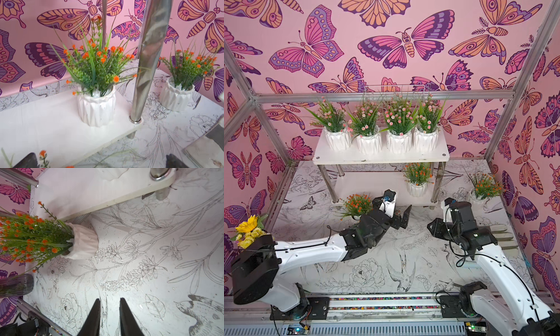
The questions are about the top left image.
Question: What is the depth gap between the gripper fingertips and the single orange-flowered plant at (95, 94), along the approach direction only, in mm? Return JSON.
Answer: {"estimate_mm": 170}

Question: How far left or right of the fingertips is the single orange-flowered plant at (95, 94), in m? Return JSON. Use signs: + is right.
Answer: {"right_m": -0.013}

